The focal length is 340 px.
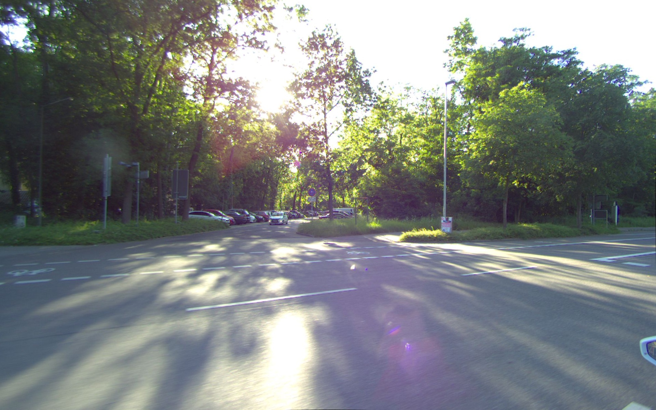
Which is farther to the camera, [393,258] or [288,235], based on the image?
[288,235]

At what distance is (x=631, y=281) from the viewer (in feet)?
23.6

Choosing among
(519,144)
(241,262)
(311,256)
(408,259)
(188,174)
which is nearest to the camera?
(241,262)

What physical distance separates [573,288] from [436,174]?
3437 centimetres

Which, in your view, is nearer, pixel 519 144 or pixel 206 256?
pixel 206 256

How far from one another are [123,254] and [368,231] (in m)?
14.5

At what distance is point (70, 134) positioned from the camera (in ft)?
75.9

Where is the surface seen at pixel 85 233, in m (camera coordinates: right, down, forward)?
(-11.08, 1.15, 15.23)

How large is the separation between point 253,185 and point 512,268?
62526 millimetres

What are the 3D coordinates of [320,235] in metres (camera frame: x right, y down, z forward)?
(-0.61, 1.64, 20.54)

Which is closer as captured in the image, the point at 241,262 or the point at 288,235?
the point at 241,262

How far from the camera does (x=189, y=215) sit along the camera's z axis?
87.3ft

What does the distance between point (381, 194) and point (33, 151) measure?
27.6m

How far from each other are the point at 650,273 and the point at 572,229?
18.2 meters

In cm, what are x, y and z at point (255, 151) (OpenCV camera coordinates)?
(-1503, -1083, 6770)

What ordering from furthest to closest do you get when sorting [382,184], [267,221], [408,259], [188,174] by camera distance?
[267,221] > [382,184] > [188,174] > [408,259]

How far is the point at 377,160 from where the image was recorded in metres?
42.9

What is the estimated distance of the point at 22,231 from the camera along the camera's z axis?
13868 mm

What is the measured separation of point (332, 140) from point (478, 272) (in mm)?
27408

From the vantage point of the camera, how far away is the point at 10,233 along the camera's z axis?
542 inches

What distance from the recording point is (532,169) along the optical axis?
21.8 metres

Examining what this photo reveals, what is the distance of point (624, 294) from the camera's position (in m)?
6.07

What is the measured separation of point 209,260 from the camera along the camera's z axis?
370 inches
